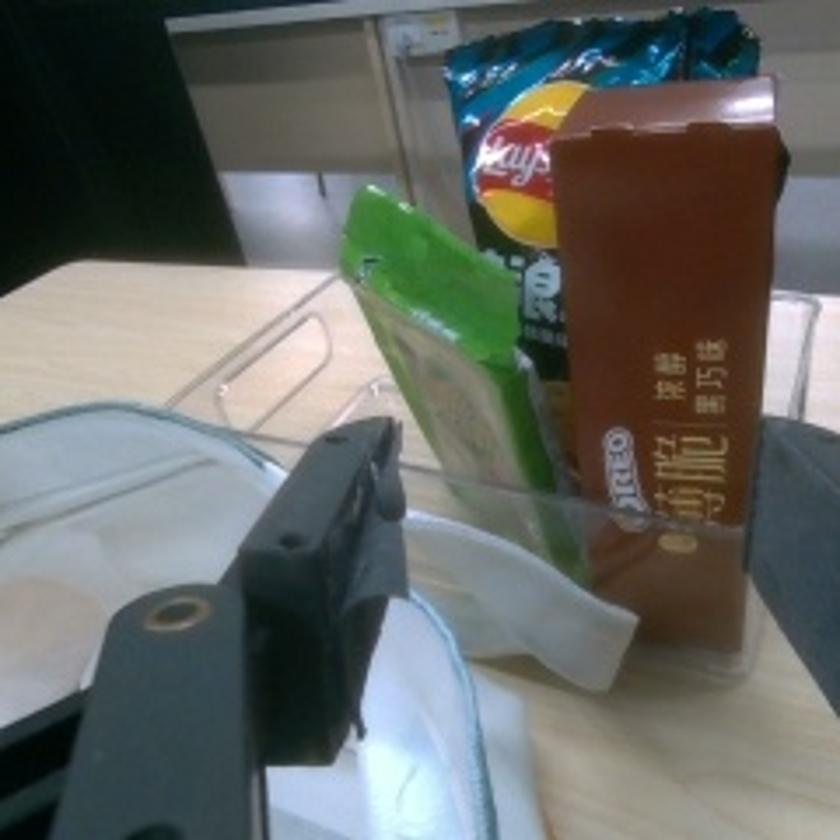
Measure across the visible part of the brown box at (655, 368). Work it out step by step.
Physical span ≈ 5.2 cm
Endpoints: (572, 373), (765, 362)
Span in pixels = √((765 − 572)² + (373 − 362)²) = 193 px
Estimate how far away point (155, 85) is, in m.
1.371
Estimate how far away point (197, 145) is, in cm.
144.4
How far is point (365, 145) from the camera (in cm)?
179.4
